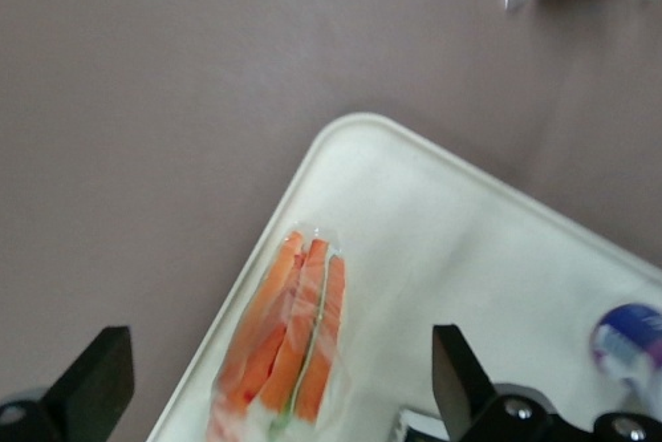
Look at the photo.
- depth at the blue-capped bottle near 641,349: 27.4 cm
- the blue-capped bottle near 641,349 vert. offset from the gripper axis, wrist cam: down: 6.7 cm
